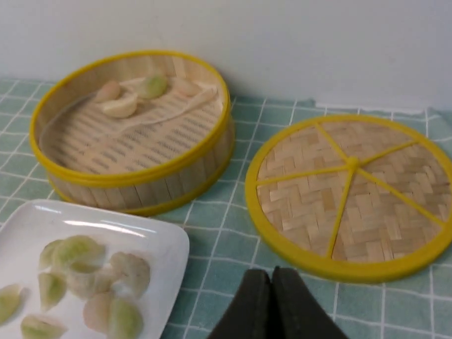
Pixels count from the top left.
### i wonder if the basket @ (152, 178) is wider than 0.3 metres
no

### Depth to the basket @ (152, 178), please. (Unit: m)
0.518 metres

